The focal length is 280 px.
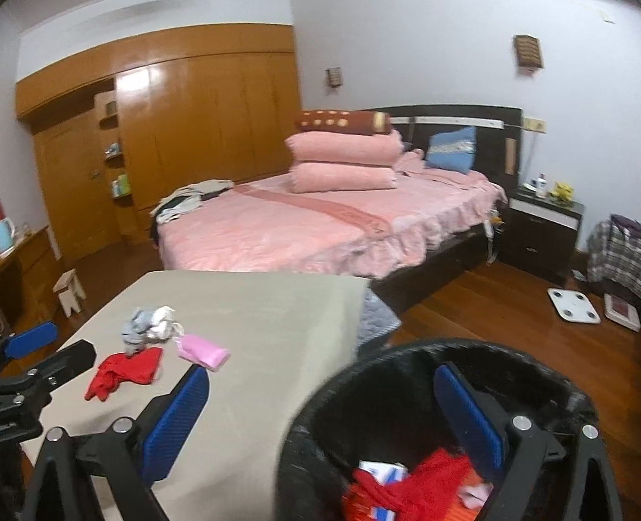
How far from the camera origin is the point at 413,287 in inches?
47.06

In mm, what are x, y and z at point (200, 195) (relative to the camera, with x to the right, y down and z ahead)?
(-839, -466, 1820)

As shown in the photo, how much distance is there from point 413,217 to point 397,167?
1085 mm

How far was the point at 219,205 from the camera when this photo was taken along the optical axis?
157.0 cm

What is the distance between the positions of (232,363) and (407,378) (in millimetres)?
239

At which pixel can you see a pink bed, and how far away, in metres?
[321, 233], 0.964 metres

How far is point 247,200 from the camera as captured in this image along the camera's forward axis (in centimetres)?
155.6

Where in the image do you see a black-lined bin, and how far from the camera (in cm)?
[390, 384], 32.0 cm

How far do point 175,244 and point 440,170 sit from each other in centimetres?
171.1

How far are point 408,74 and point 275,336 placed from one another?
102.24 inches

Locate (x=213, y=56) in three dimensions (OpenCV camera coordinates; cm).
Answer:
(-128.3, -251.0, 257.2)

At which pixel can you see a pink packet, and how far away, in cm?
(202, 350), 36.2 cm

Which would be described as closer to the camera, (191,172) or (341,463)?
(341,463)

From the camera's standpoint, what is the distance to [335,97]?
9.596 feet

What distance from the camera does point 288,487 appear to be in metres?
0.179

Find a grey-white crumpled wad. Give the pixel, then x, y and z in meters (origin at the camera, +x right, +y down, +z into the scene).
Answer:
(149, 322), at (-0.279, 0.096, 0.390)

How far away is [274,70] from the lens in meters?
3.089

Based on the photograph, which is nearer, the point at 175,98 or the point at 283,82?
the point at 175,98

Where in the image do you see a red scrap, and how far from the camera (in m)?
(124, 371), 0.327 m

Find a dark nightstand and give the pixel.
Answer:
[545, 224]

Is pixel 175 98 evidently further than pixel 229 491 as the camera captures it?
Yes

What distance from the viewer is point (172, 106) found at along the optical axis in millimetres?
2552

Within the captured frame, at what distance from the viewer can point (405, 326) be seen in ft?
3.749
